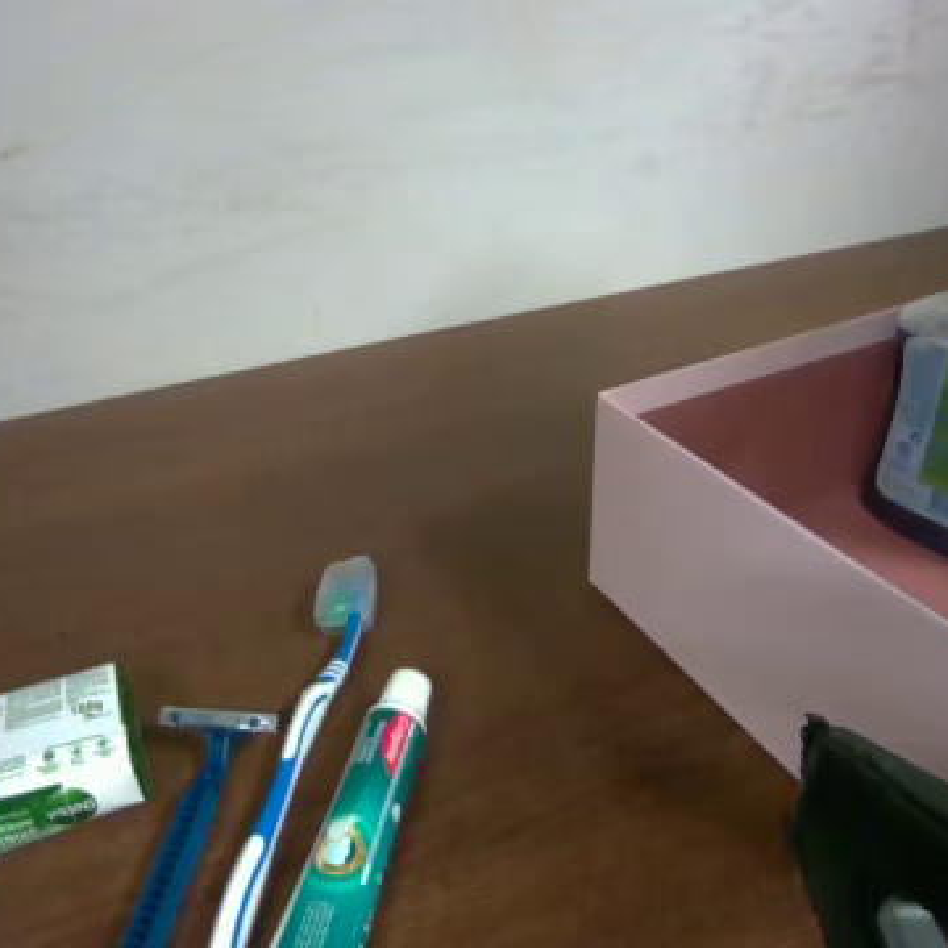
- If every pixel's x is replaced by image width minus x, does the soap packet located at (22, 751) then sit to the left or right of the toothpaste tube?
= right
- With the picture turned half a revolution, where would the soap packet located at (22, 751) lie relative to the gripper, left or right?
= right
